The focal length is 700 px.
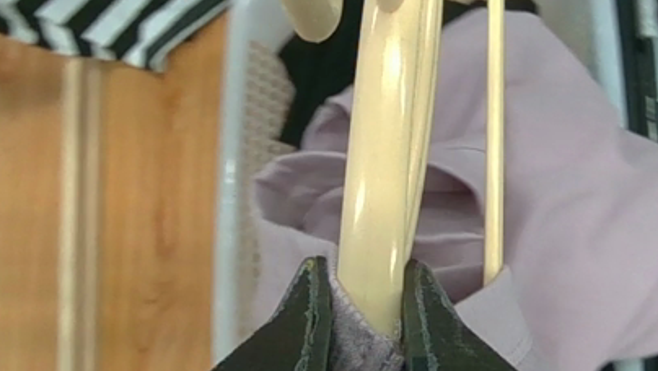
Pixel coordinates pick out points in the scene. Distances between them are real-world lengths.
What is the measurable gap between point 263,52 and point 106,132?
8.06 inches

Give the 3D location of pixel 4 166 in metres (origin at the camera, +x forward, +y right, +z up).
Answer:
(0.686, -0.306, 0.017)

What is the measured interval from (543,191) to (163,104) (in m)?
0.404

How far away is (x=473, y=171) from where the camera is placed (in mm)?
335

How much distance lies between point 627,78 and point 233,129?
30.0 cm

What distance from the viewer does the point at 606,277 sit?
331 mm

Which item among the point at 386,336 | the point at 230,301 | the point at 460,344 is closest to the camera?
the point at 460,344

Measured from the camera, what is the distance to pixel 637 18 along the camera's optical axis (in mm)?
531

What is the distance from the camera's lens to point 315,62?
1.693 ft

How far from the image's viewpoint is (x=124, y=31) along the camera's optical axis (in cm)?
64.8

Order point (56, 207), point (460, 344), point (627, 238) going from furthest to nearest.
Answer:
point (56, 207) > point (627, 238) > point (460, 344)

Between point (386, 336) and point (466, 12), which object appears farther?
point (466, 12)

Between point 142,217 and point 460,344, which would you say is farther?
point 142,217

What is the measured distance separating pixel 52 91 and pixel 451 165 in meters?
0.482

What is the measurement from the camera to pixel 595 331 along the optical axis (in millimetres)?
328

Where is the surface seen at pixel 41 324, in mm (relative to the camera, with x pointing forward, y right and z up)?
(636, -252, -123)

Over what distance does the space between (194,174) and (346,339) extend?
1.694 feet

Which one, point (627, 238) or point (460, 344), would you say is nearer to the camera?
point (460, 344)

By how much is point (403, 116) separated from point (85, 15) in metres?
0.568

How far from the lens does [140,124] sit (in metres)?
0.649

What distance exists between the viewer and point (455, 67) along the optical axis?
1.285 ft

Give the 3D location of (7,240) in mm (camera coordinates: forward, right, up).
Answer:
(667, -295, -51)

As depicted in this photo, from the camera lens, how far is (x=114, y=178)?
2.116 feet
